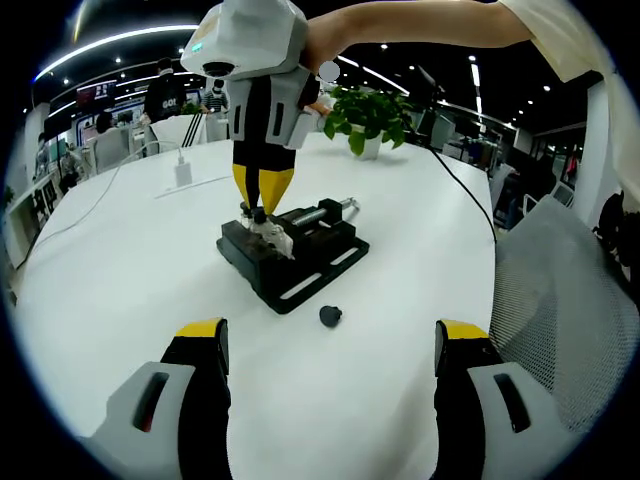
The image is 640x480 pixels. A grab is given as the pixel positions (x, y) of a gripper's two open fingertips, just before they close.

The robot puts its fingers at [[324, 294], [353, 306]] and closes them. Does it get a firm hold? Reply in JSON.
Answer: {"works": false, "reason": "misses"}

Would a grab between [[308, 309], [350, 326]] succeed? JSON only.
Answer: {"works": true}

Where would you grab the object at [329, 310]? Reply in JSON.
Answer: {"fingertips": [[306, 312], [351, 322]]}

